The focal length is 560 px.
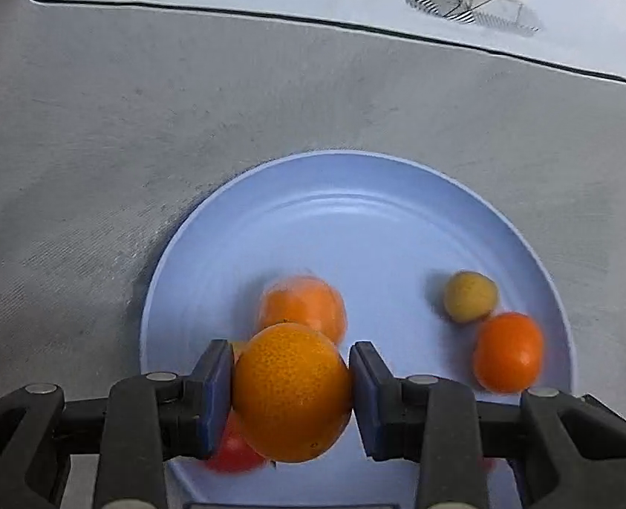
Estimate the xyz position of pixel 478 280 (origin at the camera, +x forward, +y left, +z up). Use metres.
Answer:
(0.251, -0.078, -0.013)

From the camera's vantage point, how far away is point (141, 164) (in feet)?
0.881

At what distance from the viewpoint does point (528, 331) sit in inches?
9.19

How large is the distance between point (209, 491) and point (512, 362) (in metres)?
0.138

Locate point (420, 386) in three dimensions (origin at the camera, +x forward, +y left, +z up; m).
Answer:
(0.105, -0.021, -0.026)

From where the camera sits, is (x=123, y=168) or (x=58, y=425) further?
(x=123, y=168)

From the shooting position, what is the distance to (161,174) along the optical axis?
267 millimetres

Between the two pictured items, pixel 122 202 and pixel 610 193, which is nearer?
pixel 122 202

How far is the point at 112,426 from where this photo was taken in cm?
8.2

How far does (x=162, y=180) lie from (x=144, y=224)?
2.7cm

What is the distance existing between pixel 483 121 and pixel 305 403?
26.4 cm

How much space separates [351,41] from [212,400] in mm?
296

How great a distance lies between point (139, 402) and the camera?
0.302ft

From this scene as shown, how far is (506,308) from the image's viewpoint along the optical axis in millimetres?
262

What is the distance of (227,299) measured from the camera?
238mm

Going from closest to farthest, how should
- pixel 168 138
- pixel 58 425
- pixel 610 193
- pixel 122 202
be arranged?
pixel 58 425 < pixel 122 202 < pixel 168 138 < pixel 610 193

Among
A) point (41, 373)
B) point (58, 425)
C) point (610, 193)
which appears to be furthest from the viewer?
point (610, 193)

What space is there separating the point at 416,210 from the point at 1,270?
20.4 centimetres

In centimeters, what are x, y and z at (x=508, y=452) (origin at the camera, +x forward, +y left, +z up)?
(9.6, -3.7, -3.8)

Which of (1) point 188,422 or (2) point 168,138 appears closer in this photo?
(1) point 188,422

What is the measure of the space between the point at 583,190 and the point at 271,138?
0.658 feet

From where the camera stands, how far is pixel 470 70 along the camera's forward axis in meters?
0.354

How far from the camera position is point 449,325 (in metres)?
0.258
